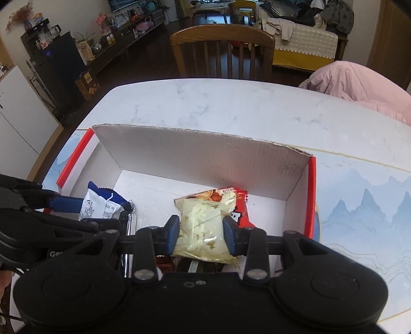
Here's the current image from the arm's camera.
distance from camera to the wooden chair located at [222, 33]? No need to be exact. Approximately 0.64m.
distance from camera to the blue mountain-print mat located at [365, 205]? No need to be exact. Approximately 0.22m.
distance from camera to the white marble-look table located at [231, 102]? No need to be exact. Approximately 0.37m.
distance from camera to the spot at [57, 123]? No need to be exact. Approximately 1.60m.
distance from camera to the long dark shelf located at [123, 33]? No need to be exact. Approximately 2.22m.
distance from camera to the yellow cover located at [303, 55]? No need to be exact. Approximately 1.30m.
